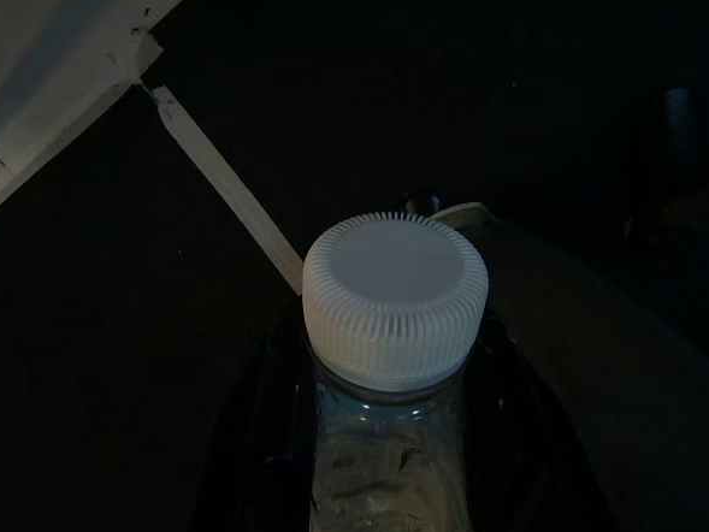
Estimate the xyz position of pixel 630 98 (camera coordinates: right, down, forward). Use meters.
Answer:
(0.304, -0.185, 0.536)

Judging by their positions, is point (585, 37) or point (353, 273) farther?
point (585, 37)

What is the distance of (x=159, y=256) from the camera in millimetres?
621

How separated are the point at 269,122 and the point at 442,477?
0.557 meters

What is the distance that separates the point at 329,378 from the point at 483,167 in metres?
0.535

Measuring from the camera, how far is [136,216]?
24.25 inches

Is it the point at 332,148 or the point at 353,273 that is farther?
the point at 332,148

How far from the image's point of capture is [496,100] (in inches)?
21.80

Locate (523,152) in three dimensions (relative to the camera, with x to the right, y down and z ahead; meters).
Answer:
(0.193, -0.131, 0.560)

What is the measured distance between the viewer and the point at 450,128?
56.5cm

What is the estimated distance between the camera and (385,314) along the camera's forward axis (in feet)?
0.218

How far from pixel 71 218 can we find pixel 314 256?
658 mm

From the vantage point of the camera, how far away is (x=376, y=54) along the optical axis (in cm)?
55.3

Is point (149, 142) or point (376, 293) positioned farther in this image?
point (149, 142)

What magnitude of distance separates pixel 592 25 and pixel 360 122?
272 mm

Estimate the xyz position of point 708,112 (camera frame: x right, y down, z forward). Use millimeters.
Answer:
(388, -168, 533)

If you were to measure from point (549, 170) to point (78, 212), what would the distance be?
0.581 m

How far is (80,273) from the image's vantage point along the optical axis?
25.25 inches

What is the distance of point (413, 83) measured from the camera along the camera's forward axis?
557mm

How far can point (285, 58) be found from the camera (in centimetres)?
56.3

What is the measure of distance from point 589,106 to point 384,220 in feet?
1.806
